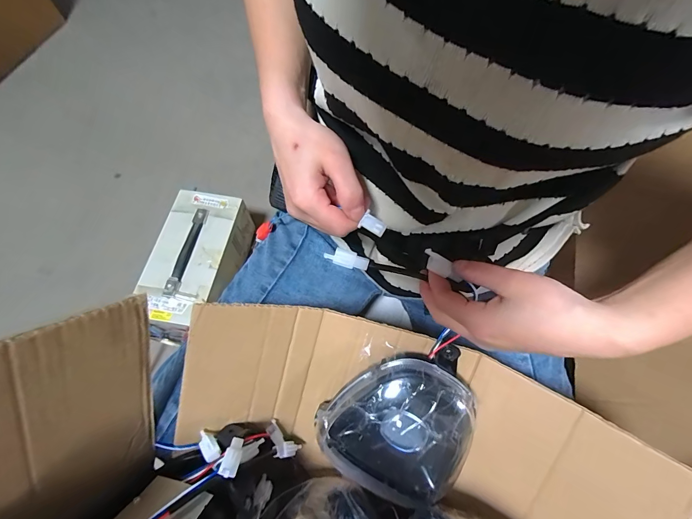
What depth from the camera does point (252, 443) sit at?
29.2 cm

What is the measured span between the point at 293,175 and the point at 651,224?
1.554 ft

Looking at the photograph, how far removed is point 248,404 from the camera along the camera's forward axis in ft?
1.042

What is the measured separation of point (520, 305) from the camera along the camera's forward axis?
21.5 cm

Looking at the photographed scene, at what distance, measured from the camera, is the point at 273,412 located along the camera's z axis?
332 millimetres

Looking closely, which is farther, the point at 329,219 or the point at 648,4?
the point at 329,219

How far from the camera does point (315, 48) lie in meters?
0.194

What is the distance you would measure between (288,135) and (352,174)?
5.6cm

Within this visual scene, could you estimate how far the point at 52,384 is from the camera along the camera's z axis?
21.1cm

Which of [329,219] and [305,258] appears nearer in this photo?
[329,219]

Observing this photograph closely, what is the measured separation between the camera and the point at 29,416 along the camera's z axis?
8.06 inches

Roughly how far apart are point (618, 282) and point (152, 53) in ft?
5.834

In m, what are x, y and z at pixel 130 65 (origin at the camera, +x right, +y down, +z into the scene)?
(-0.851, -0.766, 1.295)

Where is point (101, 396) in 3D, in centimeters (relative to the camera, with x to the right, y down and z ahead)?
(-18.1, 10.1, 24.3)

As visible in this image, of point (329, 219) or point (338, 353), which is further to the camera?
point (338, 353)

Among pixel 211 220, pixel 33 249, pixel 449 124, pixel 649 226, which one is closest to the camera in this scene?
pixel 449 124

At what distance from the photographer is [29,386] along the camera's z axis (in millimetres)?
200

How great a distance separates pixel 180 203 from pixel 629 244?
0.809 m

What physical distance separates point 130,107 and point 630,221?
1.562 metres

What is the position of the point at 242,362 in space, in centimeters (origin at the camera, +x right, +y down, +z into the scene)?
(-9.4, 9.3, 29.7)

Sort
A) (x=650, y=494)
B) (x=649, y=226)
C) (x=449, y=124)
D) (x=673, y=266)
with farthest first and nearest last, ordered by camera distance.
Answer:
1. (x=649, y=226)
2. (x=650, y=494)
3. (x=673, y=266)
4. (x=449, y=124)

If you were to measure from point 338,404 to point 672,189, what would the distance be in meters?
0.484

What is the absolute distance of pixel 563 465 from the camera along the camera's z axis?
270 mm
